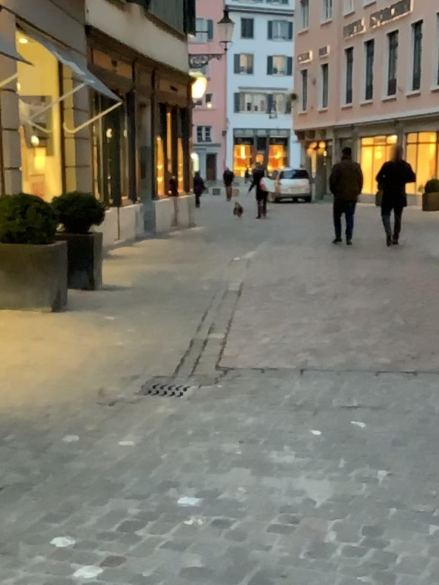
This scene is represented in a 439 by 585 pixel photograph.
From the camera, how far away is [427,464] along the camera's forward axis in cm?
427

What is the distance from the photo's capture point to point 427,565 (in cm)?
320

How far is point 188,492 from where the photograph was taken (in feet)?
12.8

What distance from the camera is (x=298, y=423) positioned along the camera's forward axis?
490 centimetres

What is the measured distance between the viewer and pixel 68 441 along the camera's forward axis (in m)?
4.58
